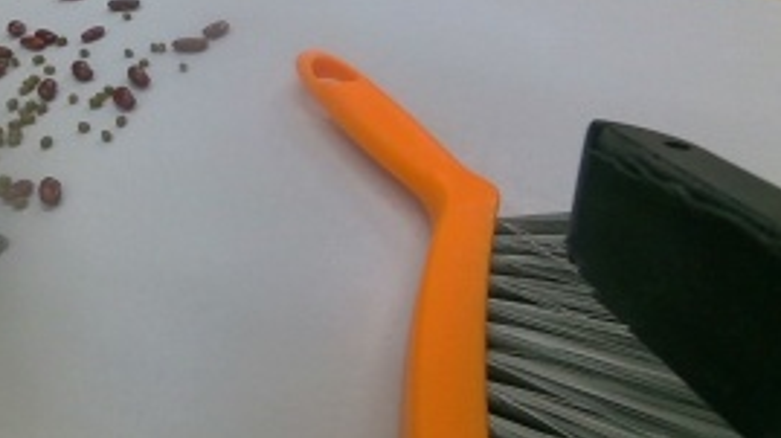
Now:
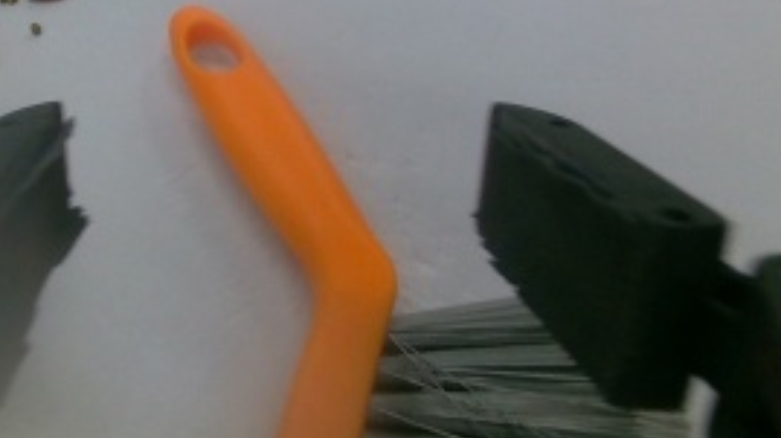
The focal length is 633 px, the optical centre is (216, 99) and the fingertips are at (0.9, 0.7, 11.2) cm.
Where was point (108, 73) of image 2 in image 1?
[245, 94]
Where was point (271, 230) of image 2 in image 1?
[390, 180]
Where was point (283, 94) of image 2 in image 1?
[390, 98]
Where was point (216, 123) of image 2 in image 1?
[339, 116]
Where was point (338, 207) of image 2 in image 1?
[445, 159]
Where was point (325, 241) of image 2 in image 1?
[439, 176]
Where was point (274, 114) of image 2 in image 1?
[387, 106]
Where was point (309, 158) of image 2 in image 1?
[418, 131]
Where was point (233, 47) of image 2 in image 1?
[348, 72]
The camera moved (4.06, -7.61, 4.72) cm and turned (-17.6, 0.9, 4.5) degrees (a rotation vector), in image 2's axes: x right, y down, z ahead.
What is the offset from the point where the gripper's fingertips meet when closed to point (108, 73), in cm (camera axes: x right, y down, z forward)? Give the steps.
Match in image 1: (245, 94)
Lens distortion: small
Without the rotation = (245, 94) rotated by (17.6, -0.9, -4.5) degrees = (228, -109)
Parallax in y = -109 − 73 = -182 px
Pixels from centre = -109 − 99 = -208 px
Depth = (focal length × move down − pixels from centre × move ahead) / parallax = (633 × (-7.61) − (-208) × 4.72) / (-182) = (-4817.13 − (-981.76)) / (-182) = -3835.37 / (-182) = 21.1 cm
Right of the camera = (x − centre x) × depth / focal length = (108 − 216) × 21.1 / 633 = -3.6 cm
Down from the camera = (y − centre y) × depth / focal length = (73 − 99) × 21.1 / 633 = -0.9 cm
From the fingertips = (right, down, depth) − fingertips = (-3.6, -0.9, 21.1) − (0.9, 0.7, 11.2) = (-4.5, -1.6, 9.9) cm
If I closed now, would that point be between the fingertips? no
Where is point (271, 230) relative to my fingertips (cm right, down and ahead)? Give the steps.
Match in image 1: (390, 180)
Lens distortion: small
Without the rotation = (390, 180) rotated by (17.6, -0.9, -4.5) degrees = (379, -30)
Parallax in y = -30 − 230 = -260 px
Pixels from centre = -30 − 99 = -129 px
Depth = (focal length × move down − pixels from centre × move ahead) / parallax = (633 × (-7.61) − (-129) × 4.72) / (-260) = (-4817.13 − (-608.88)) / (-260) = -4208.25 / (-260) = 16.2 cm
Right of the camera = (x − centre x) × depth / focal length = (271 − 216) × 16.2 / 633 = 1.4 cm
Down from the camera = (y − centre y) × depth / focal length = (230 − 99) × 16.2 / 633 = 3.4 cm
From the fingertips = (right, down, depth) − fingertips = (1.4, 3.4, 16.2) − (0.9, 0.7, 11.2) = (0.5, 2.7, 5.0) cm
If I closed now, would that point be between the fingertips? no
